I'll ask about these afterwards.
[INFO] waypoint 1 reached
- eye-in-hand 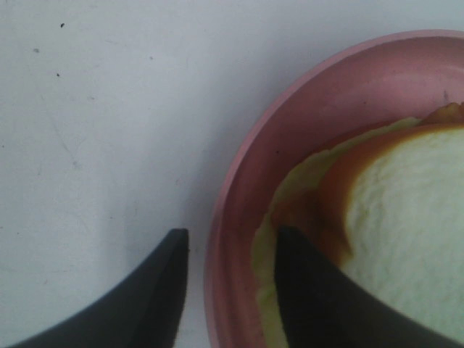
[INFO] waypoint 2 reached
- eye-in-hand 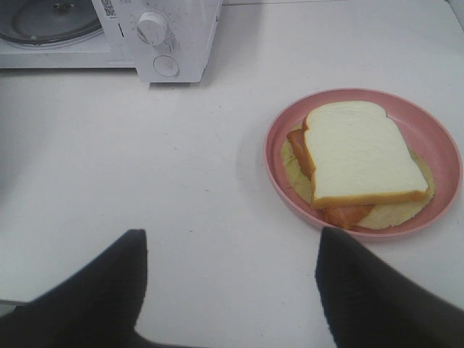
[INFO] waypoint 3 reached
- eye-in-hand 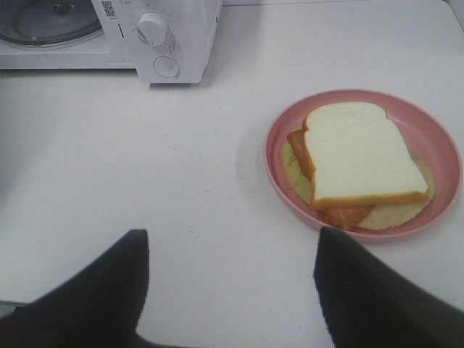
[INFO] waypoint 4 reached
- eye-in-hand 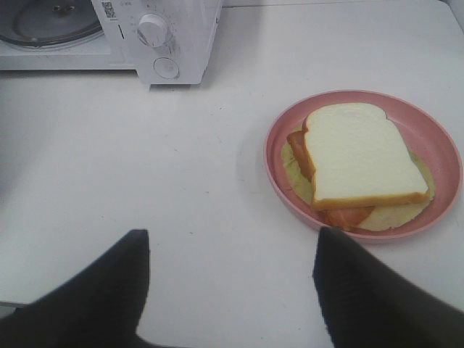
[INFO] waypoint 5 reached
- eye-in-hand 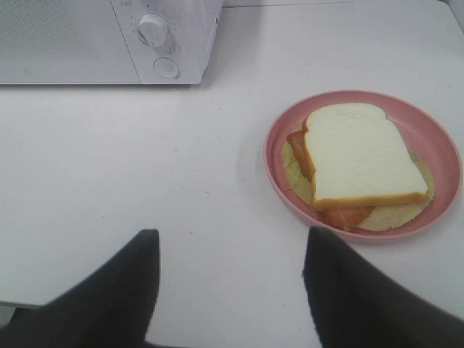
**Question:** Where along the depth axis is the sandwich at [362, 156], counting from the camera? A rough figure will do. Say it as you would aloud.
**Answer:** Thirty-eight centimetres.

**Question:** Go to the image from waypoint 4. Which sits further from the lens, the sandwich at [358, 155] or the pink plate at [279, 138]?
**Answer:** The pink plate.

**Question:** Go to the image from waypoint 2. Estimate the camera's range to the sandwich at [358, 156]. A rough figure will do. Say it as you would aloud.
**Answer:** Thirty-eight centimetres.

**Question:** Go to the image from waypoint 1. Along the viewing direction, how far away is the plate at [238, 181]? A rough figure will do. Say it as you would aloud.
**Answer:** Sixteen centimetres.

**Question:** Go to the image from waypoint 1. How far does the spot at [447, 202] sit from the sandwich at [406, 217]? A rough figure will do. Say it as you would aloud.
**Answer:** Two centimetres.

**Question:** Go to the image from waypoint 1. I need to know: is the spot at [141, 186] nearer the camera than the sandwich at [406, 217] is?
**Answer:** No.

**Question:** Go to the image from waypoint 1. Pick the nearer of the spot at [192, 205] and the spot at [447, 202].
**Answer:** The spot at [447, 202].

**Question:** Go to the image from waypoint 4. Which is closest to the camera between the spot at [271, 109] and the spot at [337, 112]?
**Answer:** The spot at [337, 112].

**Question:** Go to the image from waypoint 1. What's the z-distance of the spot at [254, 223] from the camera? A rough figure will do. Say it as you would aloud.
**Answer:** Sixteen centimetres.

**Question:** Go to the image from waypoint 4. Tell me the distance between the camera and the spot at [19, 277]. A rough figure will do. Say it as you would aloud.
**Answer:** Thirty-eight centimetres.

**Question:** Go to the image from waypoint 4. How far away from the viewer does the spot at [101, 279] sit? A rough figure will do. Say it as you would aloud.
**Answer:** Eight centimetres.

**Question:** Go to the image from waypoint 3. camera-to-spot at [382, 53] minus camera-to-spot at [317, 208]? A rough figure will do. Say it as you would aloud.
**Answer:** Twenty centimetres.

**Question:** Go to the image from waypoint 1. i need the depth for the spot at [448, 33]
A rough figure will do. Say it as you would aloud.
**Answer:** Sixteen centimetres.

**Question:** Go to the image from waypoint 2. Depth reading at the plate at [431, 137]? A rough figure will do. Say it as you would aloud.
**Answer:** Forty-two centimetres.

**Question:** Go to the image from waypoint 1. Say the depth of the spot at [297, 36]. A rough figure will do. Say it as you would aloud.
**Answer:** Nineteen centimetres.

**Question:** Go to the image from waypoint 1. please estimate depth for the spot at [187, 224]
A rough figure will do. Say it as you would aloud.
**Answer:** Eighteen centimetres.

